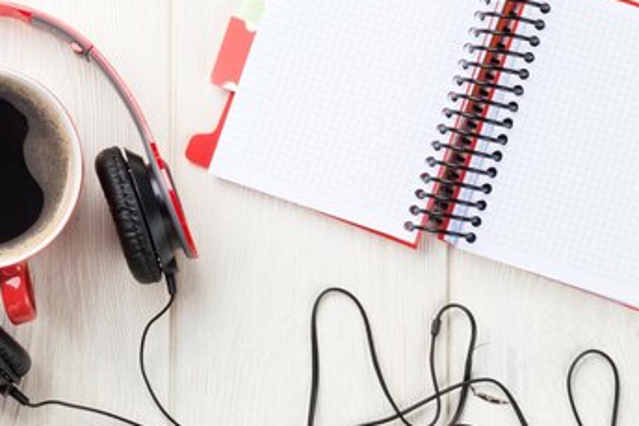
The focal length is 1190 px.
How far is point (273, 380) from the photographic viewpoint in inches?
35.8

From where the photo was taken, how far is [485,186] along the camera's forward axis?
90 cm

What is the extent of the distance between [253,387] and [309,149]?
0.61ft

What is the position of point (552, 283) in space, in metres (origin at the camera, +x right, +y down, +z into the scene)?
(0.18, 0.05, 0.92)

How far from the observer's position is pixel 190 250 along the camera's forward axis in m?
0.84

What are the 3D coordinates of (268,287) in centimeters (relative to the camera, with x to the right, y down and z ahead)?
(-4, 6, 91)

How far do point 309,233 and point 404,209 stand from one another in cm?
7

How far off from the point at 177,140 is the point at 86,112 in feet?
0.24

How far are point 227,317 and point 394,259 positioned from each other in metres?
0.14

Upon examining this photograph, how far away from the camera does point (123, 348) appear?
901 millimetres

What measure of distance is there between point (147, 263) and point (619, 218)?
0.36m

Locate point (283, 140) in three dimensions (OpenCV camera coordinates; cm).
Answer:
(-3, -6, 90)

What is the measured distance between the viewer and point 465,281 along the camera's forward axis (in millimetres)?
919

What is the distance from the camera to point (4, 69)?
2.66ft

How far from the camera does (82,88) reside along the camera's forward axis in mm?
897

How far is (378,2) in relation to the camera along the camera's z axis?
2.96ft

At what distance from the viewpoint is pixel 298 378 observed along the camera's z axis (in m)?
0.91

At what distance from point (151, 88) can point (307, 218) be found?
15 cm
